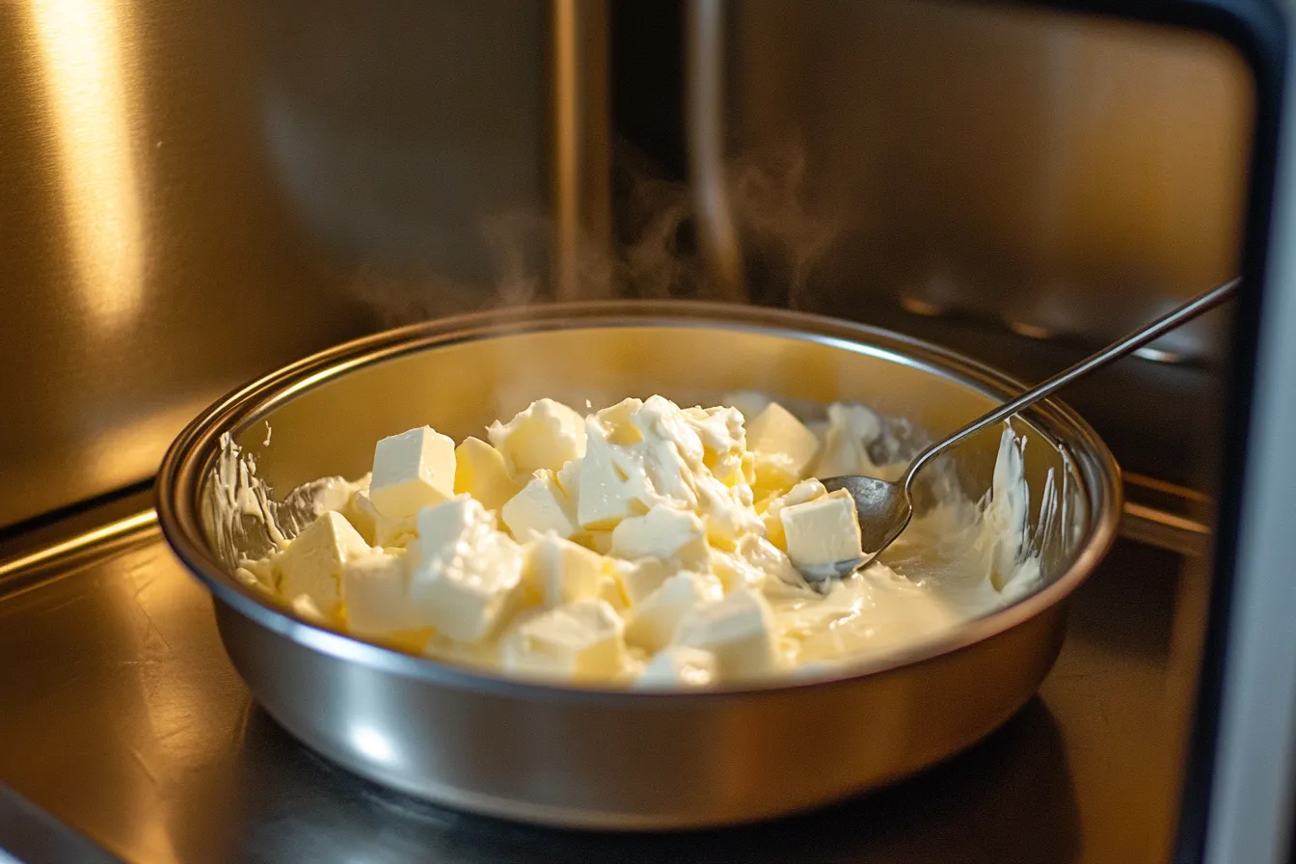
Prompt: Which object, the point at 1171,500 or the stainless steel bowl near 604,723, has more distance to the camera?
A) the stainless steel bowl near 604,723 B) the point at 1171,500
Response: B)

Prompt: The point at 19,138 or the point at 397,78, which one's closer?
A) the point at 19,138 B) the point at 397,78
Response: A)

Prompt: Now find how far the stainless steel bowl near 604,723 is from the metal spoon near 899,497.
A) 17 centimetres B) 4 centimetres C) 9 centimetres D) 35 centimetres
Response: A)

